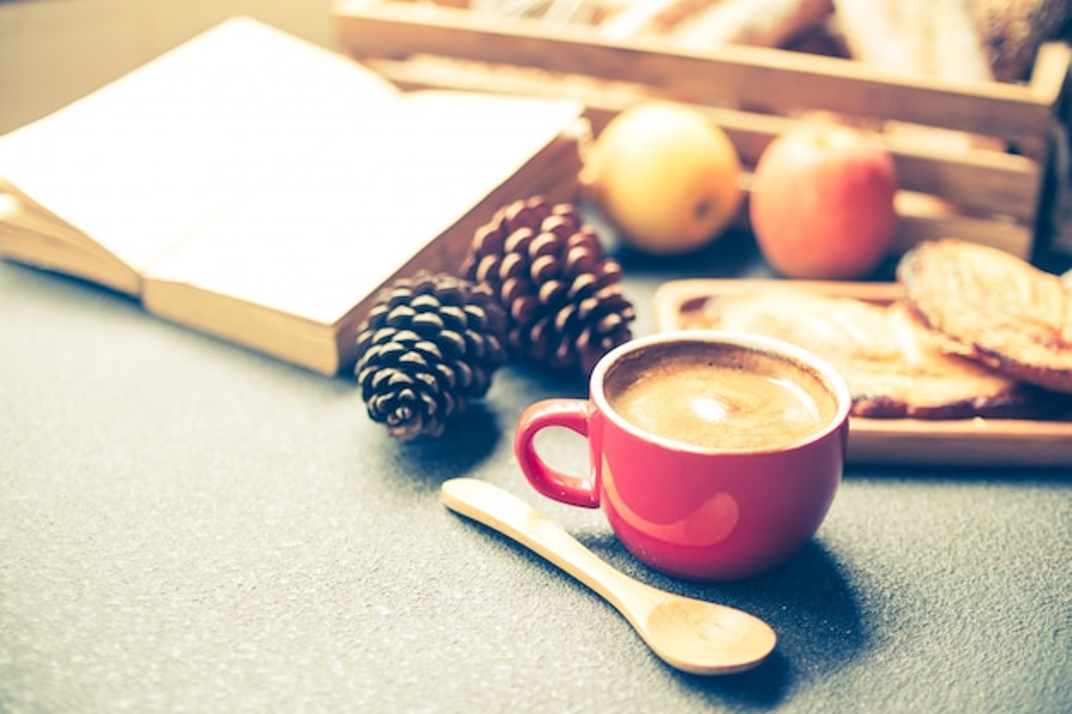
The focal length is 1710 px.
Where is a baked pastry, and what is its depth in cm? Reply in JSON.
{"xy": [875, 355], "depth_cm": 66.8}
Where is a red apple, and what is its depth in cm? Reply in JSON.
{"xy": [824, 202], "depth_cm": 76.2}
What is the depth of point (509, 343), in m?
0.70
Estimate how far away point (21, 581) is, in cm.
58.9
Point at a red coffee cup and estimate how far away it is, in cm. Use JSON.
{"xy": [702, 451], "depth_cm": 55.0}
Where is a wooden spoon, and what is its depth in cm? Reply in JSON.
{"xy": [627, 595], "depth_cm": 57.0}
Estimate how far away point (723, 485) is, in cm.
55.4
